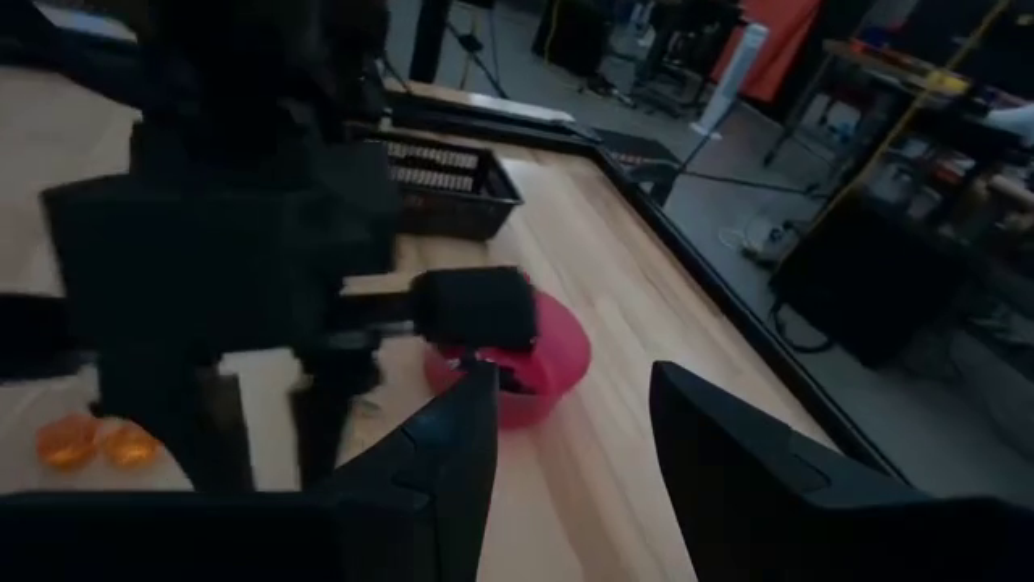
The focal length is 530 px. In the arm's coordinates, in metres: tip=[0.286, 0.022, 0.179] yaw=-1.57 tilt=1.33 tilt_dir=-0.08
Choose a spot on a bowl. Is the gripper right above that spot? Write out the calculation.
Bowl: at (525, 371)
Spot straight below the gripper: below the picture
Offset right in the picture ≈ 0.050 m
Offset up in the picture ≈ 0.212 m
Picture right, in the arm's axes = (cos(yaw), sin(yaw)) = (cos(-1.57), sin(-1.57)) = (0.001, -1.000)
Picture up, in the arm's axes = (-sin(yaw), cos(yaw)) = (1.000, 0.001)
Move = offset right × picture right + offset up × picture up = 0.050 × (0.001, -1.000) + 0.212 × (1.000, 0.001) = (0.212, -0.050) m
Target = tip + move = (0.286, 0.022) + (0.212, -0.050) = (0.498, -0.028) m
Length of the move = √(0.212² + (-0.050)²) = 0.218 m
Lined up (within 0.02 m)? 0.218 ≥ 0.02, so no
